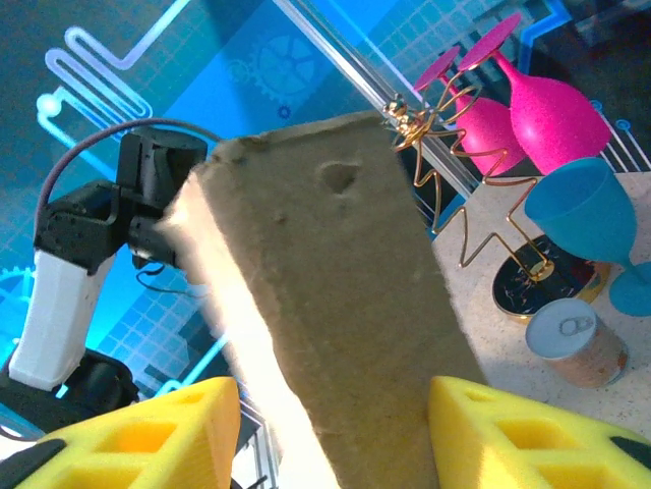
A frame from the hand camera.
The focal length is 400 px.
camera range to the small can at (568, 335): 40 cm
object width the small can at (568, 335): 7 cm
